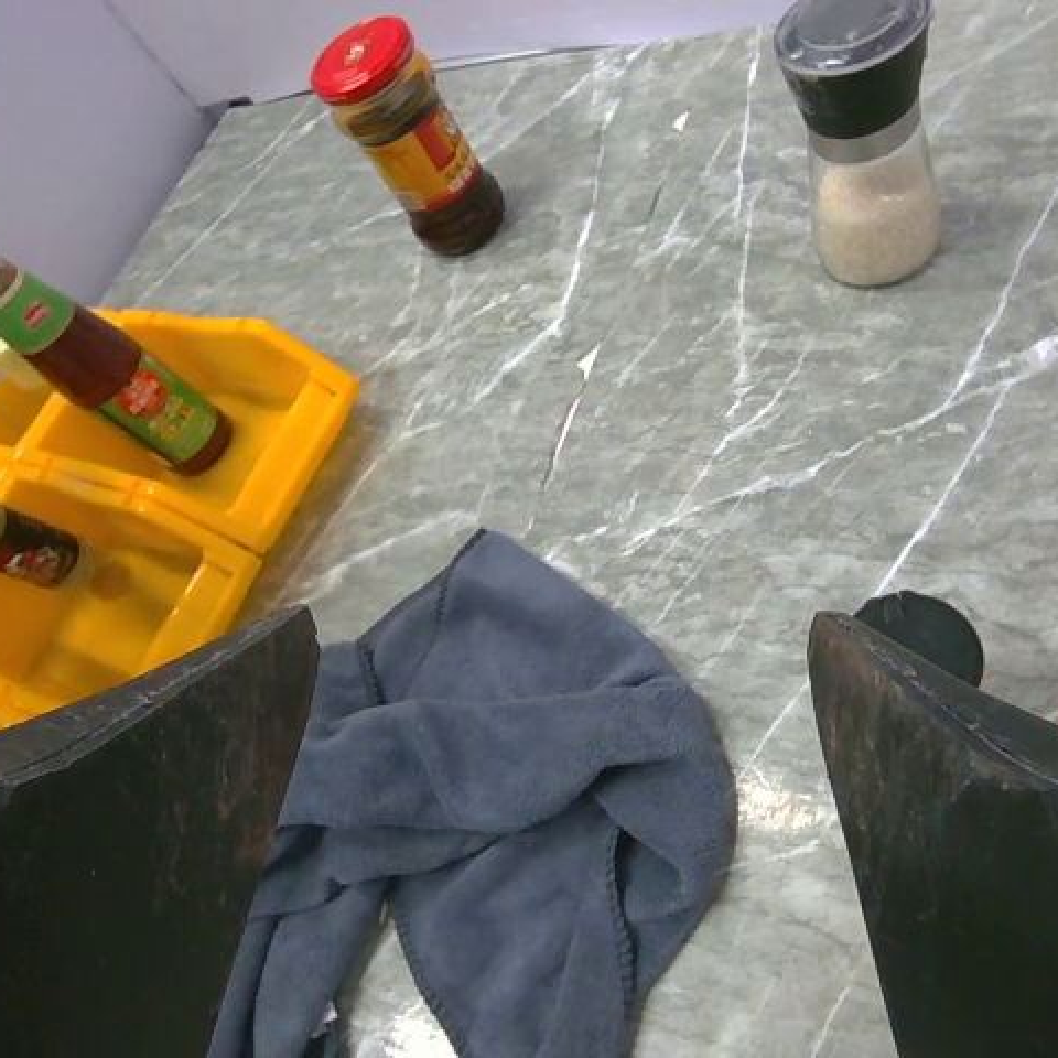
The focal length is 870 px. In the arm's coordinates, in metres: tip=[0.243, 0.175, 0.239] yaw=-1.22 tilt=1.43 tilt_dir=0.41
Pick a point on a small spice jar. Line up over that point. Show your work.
Small spice jar: pixel (373, 76)
Going straight down, the gripper lands at: (813, 859)
Gap right in the image: about -0.162 m
Gap up in the image: about 0.396 m
Image right, in the arm's axes = (cos(yaw), sin(yaw)) = (cos(-1.22), sin(-1.22)) = (0.344, -0.939)
Image up, in the arm's axes = (-sin(yaw), cos(yaw)) = (0.939, 0.344)
Move = gap right * image right + gap up * image up = -0.162 * (0.344, -0.939) + 0.396 * (0.939, 0.344) = (0.316, 0.288) m
New position = tip + move = (0.243, 0.175) + (0.316, 0.288) = (0.559, 0.463) m
Distance to move = sqrt(0.316^2 + 0.288^2) = 0.428 m
Already lined up (within 0.02 m)? 0.428 >= 0.02, so no
